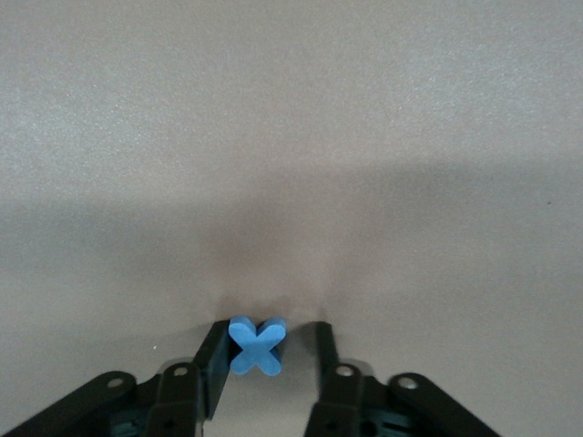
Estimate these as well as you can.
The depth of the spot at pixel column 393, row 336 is 15.4 cm.
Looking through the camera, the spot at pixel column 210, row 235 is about 14.6 cm away.
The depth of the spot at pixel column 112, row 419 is 10.2 cm.
